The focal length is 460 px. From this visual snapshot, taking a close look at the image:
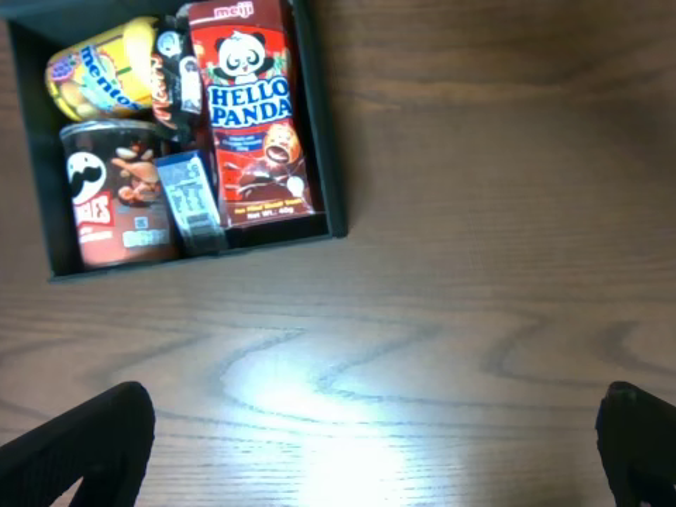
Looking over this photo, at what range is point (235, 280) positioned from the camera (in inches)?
15.29

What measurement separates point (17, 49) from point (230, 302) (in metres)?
0.228

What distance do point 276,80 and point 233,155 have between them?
0.054 metres

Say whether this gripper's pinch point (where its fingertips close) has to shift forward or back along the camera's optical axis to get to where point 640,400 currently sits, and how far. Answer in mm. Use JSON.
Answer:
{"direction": "back", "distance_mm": 20}

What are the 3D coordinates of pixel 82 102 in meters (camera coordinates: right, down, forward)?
(-0.182, -0.108, 0.338)

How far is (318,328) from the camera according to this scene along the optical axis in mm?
383

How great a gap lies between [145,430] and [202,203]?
252 millimetres

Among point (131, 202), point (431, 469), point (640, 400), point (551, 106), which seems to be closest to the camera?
point (640, 400)

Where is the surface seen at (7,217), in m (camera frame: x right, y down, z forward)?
(-0.280, -0.031, 0.409)

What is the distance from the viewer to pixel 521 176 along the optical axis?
359 millimetres

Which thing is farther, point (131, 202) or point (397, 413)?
point (397, 413)

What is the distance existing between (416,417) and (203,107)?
0.291 m

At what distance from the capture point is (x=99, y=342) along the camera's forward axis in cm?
40.4

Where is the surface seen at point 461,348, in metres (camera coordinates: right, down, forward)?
(0.102, 0.078, 0.370)

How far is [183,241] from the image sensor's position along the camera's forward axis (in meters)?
0.358

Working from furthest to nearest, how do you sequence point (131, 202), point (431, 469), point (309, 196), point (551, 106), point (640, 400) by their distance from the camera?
point (431, 469), point (551, 106), point (131, 202), point (309, 196), point (640, 400)

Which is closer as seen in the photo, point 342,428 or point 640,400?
point 640,400

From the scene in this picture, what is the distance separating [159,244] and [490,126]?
0.270 meters

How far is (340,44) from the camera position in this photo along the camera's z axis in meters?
0.371

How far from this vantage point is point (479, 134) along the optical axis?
36.2 centimetres

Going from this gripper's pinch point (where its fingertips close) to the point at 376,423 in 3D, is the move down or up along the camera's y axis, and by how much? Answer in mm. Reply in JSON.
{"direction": "down", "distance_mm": 107}

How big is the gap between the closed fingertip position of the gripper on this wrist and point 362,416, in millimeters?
305

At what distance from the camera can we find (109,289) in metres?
0.401

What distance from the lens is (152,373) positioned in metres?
0.400

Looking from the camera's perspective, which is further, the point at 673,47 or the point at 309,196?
the point at 673,47

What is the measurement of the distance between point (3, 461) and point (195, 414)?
0.354m

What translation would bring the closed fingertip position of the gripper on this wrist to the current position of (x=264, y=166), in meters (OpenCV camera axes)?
(-0.054, -0.090, 0.201)
